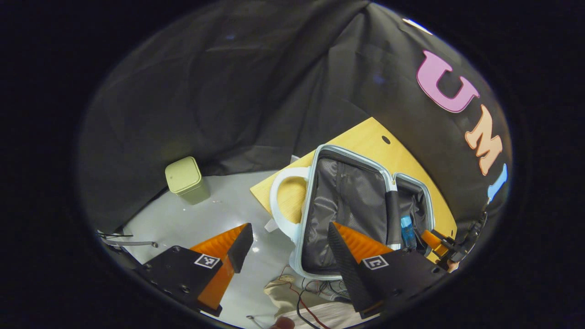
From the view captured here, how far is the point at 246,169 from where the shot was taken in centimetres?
96.4

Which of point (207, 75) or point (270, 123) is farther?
point (270, 123)

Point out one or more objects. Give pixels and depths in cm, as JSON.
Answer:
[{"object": "pale green bin", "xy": [185, 179], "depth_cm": 58.3}, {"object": "blue bottle", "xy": [406, 230], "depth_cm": 27.3}, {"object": "open suitcase", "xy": [347, 206], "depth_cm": 25.5}]

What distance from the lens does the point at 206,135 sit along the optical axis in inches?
22.08

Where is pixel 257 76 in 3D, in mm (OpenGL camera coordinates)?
(-131, 394, -444)

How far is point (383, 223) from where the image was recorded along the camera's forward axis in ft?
0.816

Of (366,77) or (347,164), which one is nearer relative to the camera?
(347,164)

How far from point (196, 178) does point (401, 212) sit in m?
0.856

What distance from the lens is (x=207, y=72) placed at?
29.1 cm

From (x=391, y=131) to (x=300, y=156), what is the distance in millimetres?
748

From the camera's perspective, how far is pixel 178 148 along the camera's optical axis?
51.0 cm

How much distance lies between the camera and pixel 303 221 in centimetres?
19.1

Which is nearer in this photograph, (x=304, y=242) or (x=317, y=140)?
(x=304, y=242)

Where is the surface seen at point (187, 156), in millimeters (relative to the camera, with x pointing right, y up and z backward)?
(-537, 71, -607)

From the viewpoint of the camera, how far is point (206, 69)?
0.921ft

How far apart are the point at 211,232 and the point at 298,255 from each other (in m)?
0.805

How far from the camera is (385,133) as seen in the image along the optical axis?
614 millimetres

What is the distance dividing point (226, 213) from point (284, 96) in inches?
32.67
